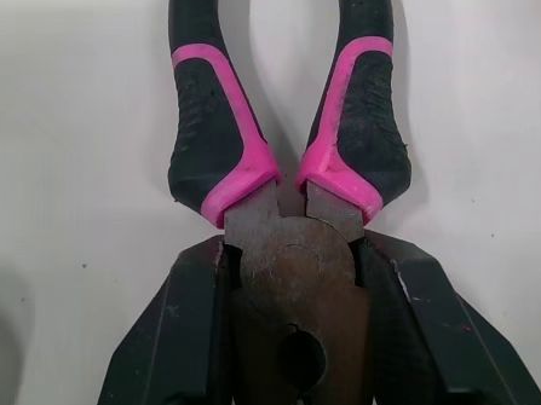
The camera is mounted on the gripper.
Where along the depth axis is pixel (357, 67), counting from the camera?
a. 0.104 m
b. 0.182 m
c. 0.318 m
a. 0.104 m
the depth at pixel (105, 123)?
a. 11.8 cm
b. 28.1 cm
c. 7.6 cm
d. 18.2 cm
a. 11.8 cm
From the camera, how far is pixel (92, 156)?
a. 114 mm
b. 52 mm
a. 114 mm
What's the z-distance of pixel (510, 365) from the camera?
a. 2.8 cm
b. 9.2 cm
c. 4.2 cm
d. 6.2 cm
d. 6.2 cm
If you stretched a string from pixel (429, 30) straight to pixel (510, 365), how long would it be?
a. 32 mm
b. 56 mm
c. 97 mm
c. 97 mm
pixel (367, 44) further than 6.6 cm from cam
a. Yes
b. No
a. Yes
